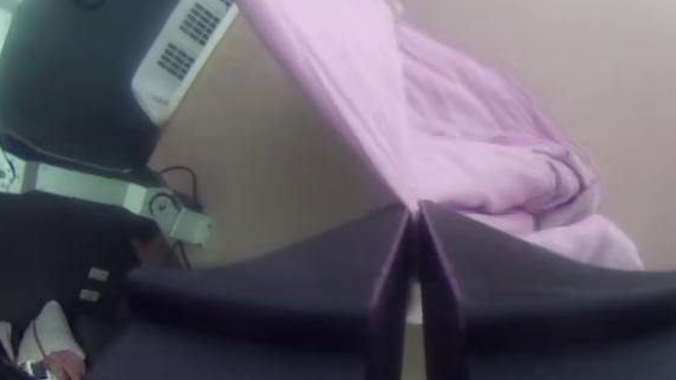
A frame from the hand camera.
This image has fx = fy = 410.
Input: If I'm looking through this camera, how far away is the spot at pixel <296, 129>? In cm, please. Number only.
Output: 62.2
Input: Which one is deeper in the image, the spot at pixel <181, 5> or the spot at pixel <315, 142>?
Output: spot at pixel <181, 5>
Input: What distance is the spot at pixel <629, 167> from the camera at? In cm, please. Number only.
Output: 34.3
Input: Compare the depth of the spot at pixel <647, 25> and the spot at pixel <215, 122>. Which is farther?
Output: spot at pixel <215, 122>
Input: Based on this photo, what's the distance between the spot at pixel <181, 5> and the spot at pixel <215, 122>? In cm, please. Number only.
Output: 57.9
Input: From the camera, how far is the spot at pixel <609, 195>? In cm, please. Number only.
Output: 35.1
